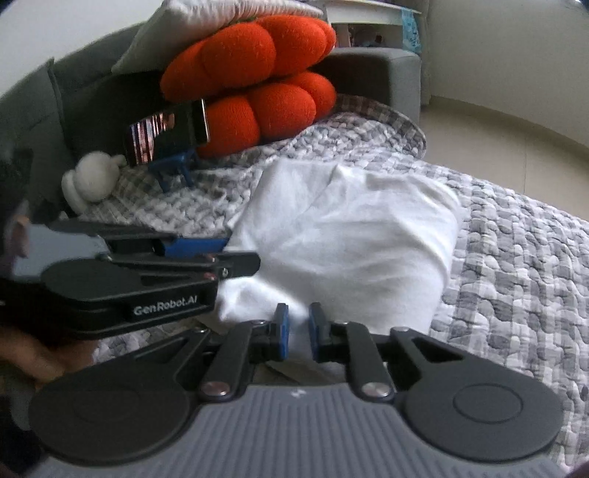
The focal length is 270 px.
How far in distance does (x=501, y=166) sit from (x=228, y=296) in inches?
54.93

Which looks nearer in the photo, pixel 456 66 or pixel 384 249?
pixel 384 249

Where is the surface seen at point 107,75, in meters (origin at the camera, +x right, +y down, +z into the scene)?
(-0.507, -0.454, 0.497)

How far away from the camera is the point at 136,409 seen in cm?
4.4

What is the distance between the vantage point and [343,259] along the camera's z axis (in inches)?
6.92

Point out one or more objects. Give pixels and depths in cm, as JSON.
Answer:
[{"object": "white plush toy", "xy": [87, 180], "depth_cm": 43.2}, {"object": "garment", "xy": [350, 234], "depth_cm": 18.6}]

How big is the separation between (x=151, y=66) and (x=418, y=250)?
0.659 m

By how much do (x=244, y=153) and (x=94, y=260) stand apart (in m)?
0.352

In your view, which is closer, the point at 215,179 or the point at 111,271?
the point at 111,271

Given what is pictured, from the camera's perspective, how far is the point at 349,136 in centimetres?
43.6

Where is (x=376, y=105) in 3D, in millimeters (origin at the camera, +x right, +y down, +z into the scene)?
(167, -291, 503)

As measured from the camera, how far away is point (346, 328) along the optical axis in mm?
95

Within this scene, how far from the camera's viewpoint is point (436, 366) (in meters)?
0.061

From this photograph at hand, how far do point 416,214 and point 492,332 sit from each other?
4.16 inches

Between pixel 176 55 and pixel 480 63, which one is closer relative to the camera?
pixel 176 55

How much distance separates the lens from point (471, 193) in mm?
269

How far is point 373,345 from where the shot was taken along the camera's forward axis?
7.9cm

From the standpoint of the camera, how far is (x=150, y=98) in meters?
0.558
